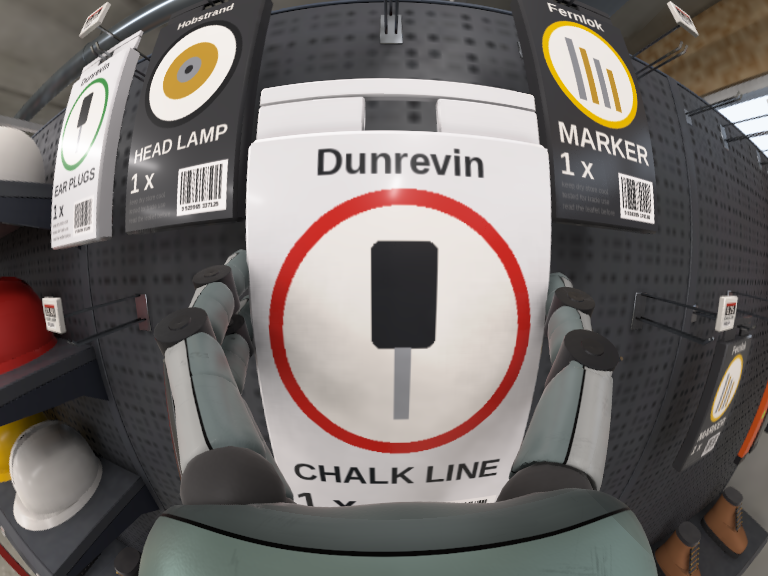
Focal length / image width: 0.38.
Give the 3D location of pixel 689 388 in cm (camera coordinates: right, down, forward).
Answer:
(61.8, 20.3, 33.9)

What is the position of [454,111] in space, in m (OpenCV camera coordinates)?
(0.031, -0.077, 0.110)

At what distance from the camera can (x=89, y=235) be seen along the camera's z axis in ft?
0.630

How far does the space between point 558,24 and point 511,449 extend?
1.104 ft

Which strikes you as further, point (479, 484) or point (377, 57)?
point (377, 57)

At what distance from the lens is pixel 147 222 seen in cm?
19.0

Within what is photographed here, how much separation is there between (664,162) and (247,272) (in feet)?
1.823

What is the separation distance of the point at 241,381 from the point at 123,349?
0.452 metres

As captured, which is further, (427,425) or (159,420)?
(159,420)

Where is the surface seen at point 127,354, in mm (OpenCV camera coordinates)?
(-413, 107, 340)

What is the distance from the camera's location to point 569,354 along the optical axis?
72mm

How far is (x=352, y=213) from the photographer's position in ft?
0.355

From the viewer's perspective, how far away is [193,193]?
0.613 feet

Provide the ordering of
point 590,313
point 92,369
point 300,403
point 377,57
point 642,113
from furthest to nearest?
point 92,369
point 377,57
point 642,113
point 300,403
point 590,313

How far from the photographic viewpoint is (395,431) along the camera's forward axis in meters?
0.123

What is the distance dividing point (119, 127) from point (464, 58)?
40.7 cm

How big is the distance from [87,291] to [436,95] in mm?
579

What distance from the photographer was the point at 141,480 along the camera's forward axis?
377mm

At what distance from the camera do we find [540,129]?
0.610 feet

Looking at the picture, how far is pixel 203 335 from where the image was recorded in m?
0.066

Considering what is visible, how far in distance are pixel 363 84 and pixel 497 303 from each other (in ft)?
0.363

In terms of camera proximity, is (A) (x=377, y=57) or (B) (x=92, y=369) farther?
(B) (x=92, y=369)

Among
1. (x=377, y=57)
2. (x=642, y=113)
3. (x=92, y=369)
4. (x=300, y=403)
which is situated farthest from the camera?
(x=92, y=369)
